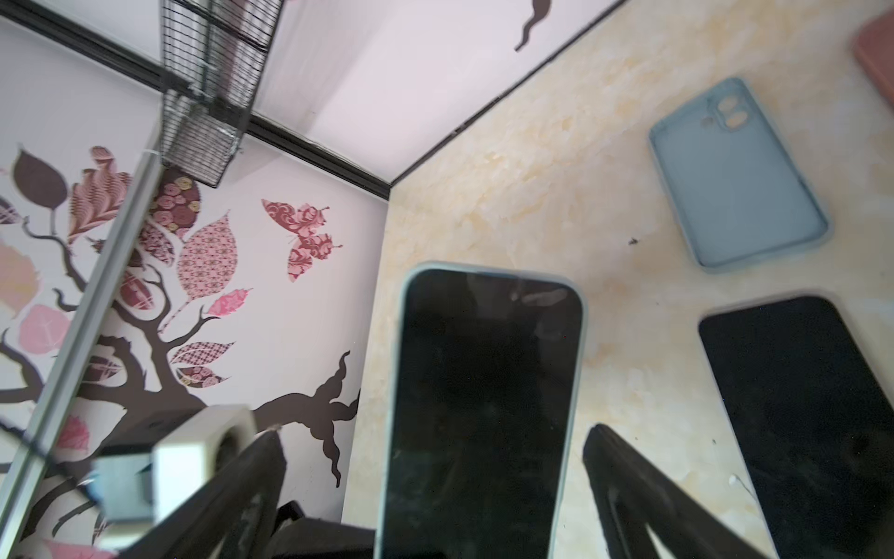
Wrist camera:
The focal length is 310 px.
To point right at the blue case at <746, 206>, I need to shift 24.4 centimetres to the right and 1.7 centimetres up.
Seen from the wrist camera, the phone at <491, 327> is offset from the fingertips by 2.4 centimetres to the right.
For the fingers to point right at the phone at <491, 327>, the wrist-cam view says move up.
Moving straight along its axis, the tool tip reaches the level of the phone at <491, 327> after 3.6 centimetres.
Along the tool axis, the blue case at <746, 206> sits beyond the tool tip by 17.0 centimetres.
